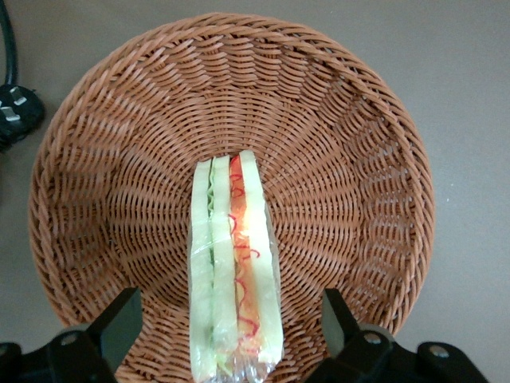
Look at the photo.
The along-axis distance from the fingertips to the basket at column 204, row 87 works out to 11.1 cm.
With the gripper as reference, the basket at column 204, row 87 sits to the left.
